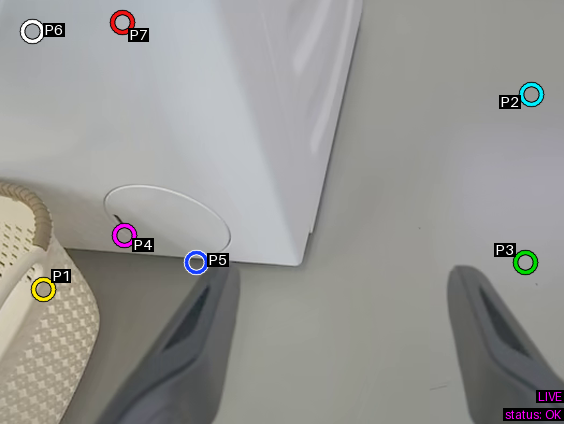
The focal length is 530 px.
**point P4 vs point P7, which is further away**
point P4

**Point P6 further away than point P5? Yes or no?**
No.

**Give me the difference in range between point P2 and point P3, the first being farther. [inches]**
4

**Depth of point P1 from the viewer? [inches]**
15

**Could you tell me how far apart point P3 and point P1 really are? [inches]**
15

